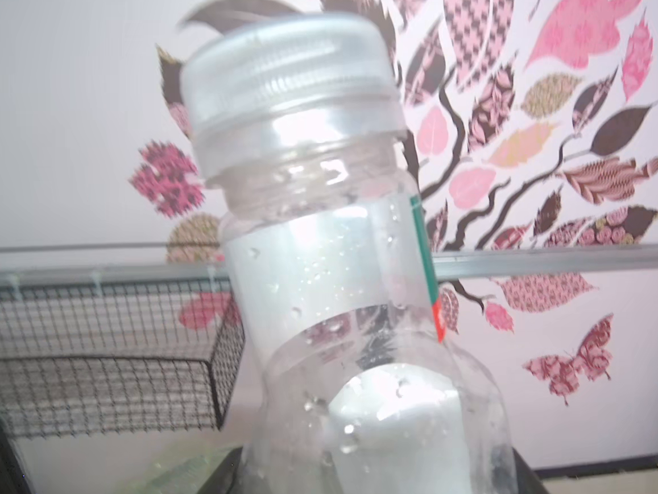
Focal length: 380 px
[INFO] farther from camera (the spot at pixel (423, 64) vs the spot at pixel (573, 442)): the spot at pixel (573, 442)
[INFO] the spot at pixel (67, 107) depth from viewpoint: 17.9 in
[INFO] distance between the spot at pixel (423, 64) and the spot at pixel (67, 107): 15.9 in
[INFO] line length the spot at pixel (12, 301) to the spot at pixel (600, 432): 38.8 in
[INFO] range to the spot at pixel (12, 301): 20.5 in
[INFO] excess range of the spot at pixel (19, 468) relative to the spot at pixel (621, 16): 8.0 in
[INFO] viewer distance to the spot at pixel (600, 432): 27.3 in
